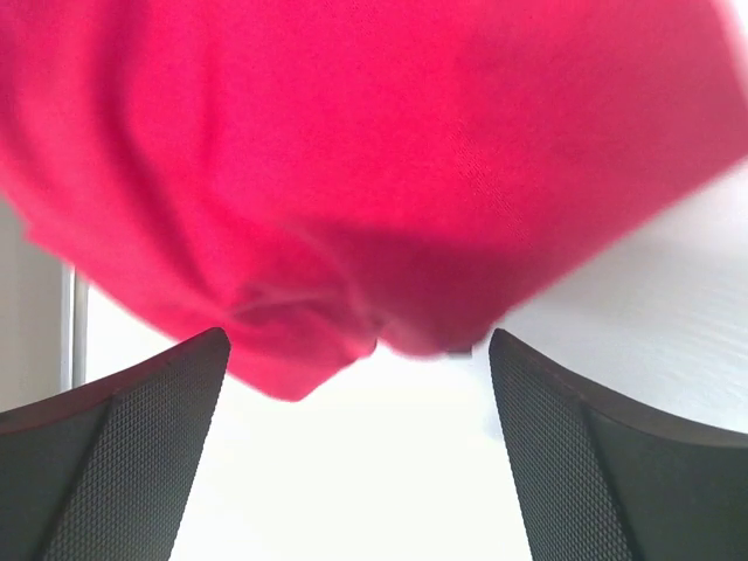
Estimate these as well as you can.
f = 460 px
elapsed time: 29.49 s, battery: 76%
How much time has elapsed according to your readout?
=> The elapsed time is 29.49 s.
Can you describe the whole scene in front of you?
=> A piece of bright red-pink fabric fills much of the upper part of the view, with its lower edge bunched between my two dark gripper fingers. Behind it is a very bright white surface, with a grey strip along the left edge.
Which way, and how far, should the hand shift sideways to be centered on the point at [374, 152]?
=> right 0.6 cm
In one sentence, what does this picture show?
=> It shows a close view of reddish-pink cloth hanging down between two dark gripper fingers against a bright white background.
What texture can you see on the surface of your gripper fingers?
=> They have a fine pattern of small ridges or dots.
